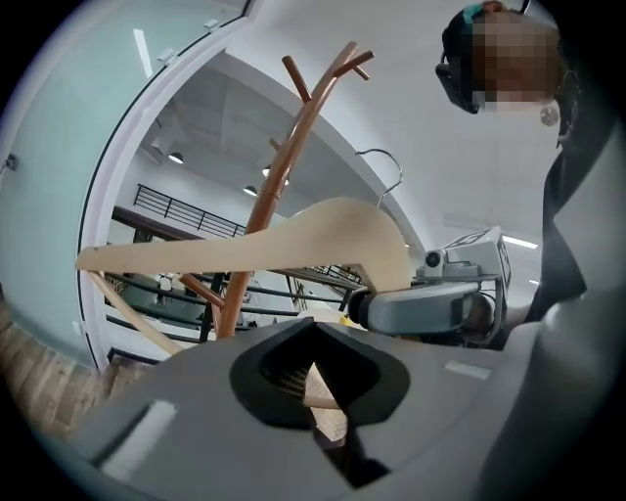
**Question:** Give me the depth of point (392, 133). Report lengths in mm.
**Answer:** 1507

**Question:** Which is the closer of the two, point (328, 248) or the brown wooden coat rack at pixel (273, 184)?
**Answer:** point (328, 248)

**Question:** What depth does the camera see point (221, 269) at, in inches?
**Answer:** 2.8

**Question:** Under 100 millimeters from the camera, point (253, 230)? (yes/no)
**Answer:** No.

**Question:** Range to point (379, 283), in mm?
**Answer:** 95

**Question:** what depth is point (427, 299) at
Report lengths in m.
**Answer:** 0.073

